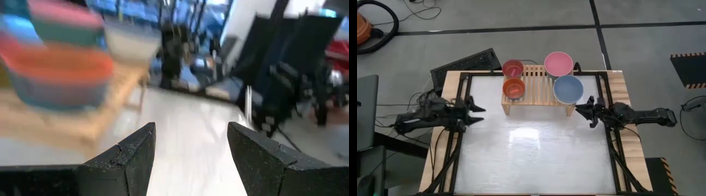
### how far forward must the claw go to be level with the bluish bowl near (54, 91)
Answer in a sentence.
The approach depth from the fingertips to the bluish bowl near (54, 91) is about 0.096 meters.

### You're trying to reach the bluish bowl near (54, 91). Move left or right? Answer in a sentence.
In this image, the bluish bowl near (54, 91) sits on the gripper's left.

